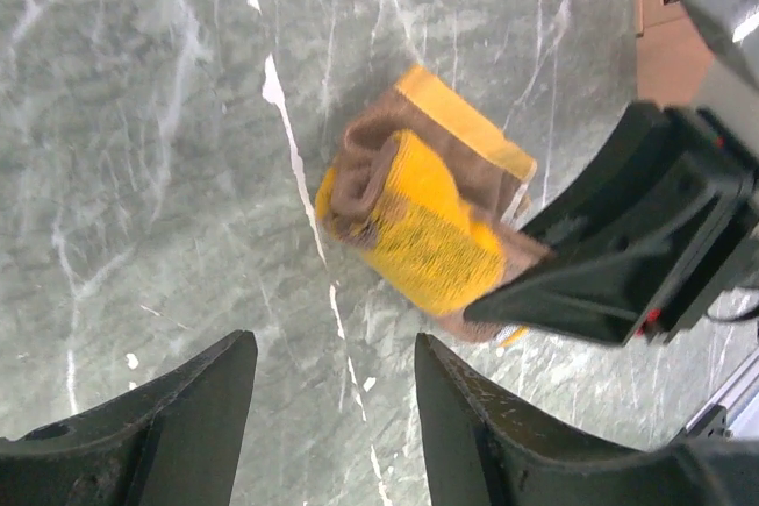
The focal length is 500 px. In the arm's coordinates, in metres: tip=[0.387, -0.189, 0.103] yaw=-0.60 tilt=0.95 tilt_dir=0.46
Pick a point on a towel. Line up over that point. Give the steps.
Towel: at (428, 175)
Spot straight below the gripper: (221, 302)
Gap right in the image: about 0.069 m
Gap up in the image: about 0.057 m
Image right, in the arm's axes = (cos(yaw), sin(yaw)) = (cos(-0.60), sin(-0.60)) = (0.825, -0.565)
Image up, in the arm's axes = (-sin(yaw), cos(yaw)) = (0.565, 0.825)
Move = gap right * image right + gap up * image up = 0.069 * (0.825, -0.565) + 0.057 * (0.565, 0.825) = (0.089, 0.008) m
New position = tip + move = (0.387, -0.189) + (0.089, 0.008) = (0.476, -0.181) m
Distance to move = sqrt(0.089^2 + 0.008^2) = 0.089 m
Lined up before the move (within 0.02 m)? 0.089 >= 0.02, so no
